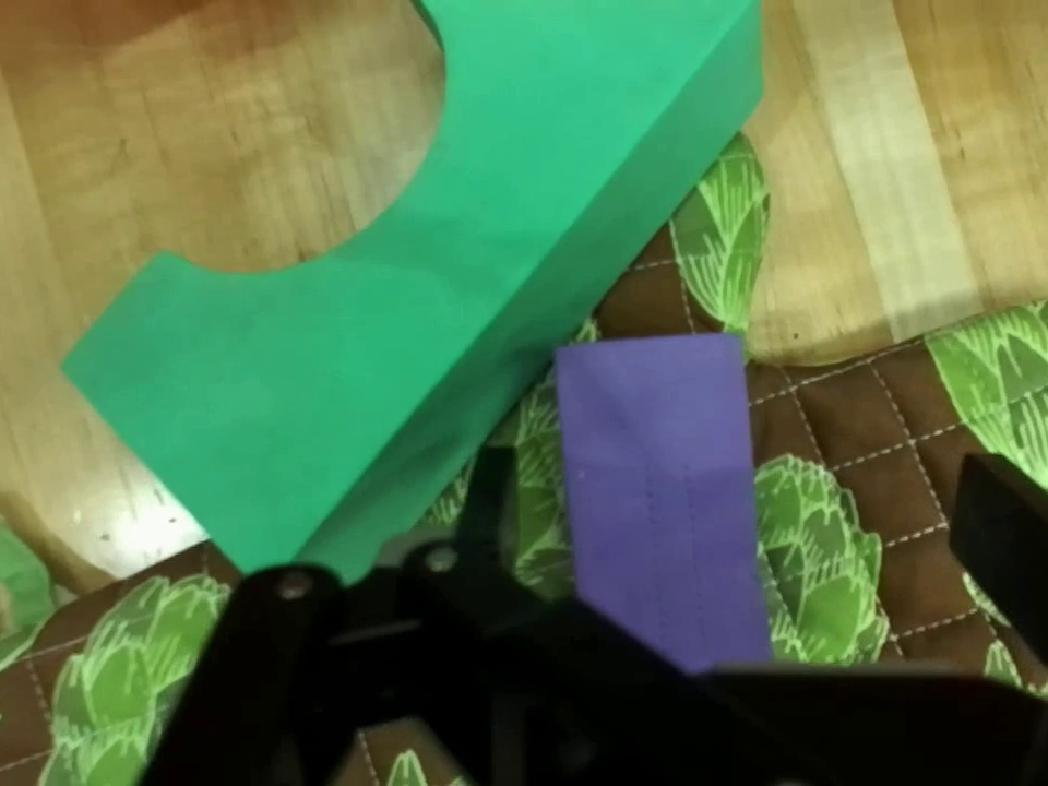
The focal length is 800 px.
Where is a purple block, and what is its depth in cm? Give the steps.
Position in the image: (652, 391)
Opposite edges: (569, 515), (753, 497)
Span in the image = √((753 − 569)² + (515 − 497)²) = 185 px
Physical span ≈ 3.7 cm
Depth = focal length × physical span ÷ span in the image = 800 × 3.7 ÷ 185 = 16.0 cm
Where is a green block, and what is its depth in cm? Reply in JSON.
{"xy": [302, 385], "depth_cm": 16.3}
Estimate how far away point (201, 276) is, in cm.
17.2
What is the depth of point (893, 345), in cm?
19.9
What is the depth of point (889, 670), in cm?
9.7
